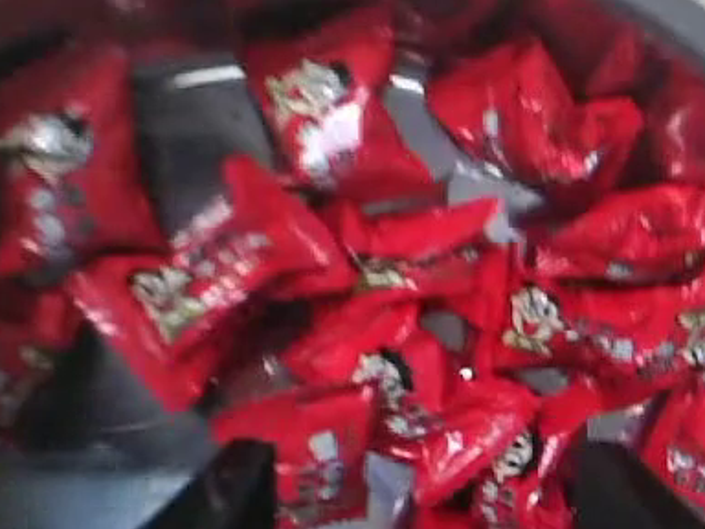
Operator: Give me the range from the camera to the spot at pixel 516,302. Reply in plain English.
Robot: The spot at pixel 516,302 sits 0.170 metres from the camera.
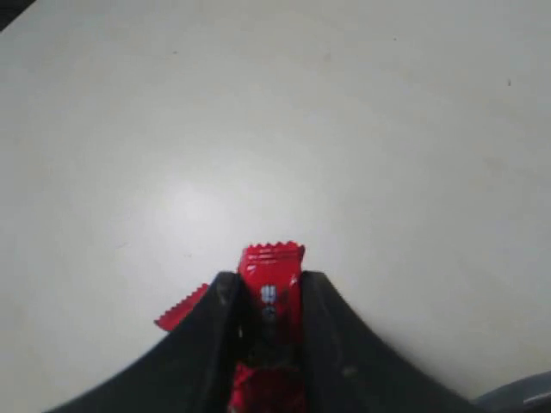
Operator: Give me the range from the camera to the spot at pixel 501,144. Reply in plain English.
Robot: The spot at pixel 501,144 sits 0.238 metres from the camera.
